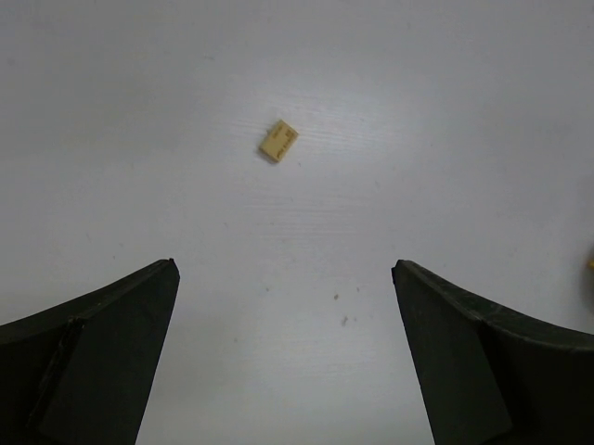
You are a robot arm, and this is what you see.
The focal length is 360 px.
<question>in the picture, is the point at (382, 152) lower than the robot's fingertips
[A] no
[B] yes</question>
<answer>A</answer>
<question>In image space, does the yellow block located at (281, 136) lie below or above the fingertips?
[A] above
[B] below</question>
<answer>A</answer>
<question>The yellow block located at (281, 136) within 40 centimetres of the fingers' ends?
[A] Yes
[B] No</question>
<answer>A</answer>
